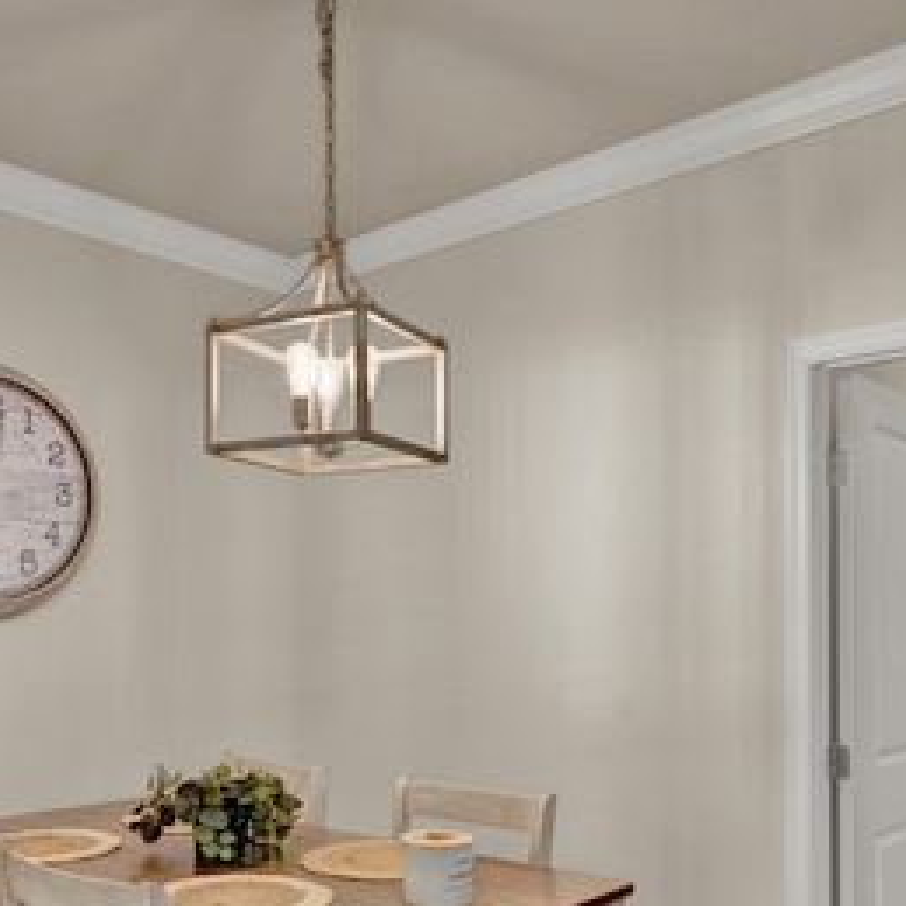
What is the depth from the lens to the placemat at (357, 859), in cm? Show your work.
Opposite edges: (300, 859), (402, 859)
Physical size across the view ≈ 20.6 cm
Size in the image = 402 - 300 = 102 px
Focal length ≈ 1080 px
Depth = focal length × physical size / size in the image = 1080 × 20.6 / 102 = 218.1 cm
